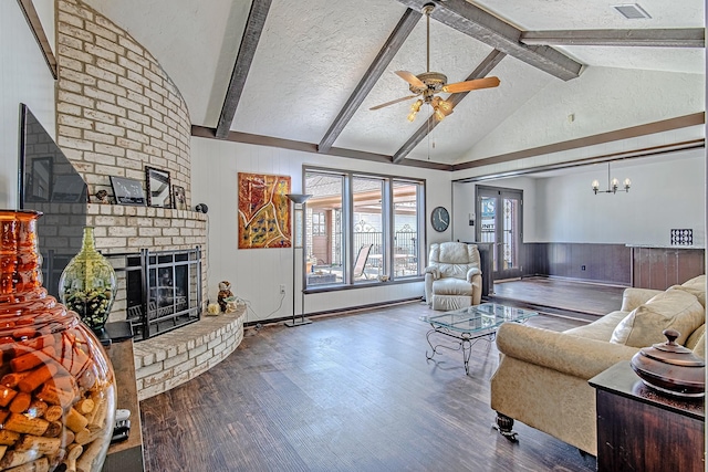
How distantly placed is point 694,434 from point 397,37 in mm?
4029

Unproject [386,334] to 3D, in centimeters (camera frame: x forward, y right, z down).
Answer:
(469, 42, 126)

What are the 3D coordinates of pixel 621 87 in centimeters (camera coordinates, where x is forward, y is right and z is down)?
(484, 353, -196)

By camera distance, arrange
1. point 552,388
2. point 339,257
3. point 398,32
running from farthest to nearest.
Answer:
point 339,257, point 398,32, point 552,388

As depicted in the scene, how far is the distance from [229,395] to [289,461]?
106cm

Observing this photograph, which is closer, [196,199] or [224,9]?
[224,9]

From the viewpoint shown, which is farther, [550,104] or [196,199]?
[550,104]

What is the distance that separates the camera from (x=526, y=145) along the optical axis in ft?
19.9

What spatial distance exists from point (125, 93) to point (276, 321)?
10.9ft

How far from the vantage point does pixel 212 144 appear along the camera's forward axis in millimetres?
4805

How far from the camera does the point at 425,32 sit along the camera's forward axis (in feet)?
13.8

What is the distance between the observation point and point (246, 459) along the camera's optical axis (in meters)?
2.17

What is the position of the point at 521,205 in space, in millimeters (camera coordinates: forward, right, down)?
(9180, 4192, -775)

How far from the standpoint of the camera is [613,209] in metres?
8.20

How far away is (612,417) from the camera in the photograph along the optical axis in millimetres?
1406

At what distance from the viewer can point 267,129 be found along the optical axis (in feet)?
16.8

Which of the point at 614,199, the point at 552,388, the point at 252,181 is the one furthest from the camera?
the point at 614,199

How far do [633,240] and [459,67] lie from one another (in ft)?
19.6

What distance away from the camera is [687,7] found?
8.81 ft

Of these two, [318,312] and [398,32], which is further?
[318,312]

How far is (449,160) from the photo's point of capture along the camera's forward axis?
7.34 meters

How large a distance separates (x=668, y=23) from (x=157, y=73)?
179 inches

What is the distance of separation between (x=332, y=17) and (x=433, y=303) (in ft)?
14.1
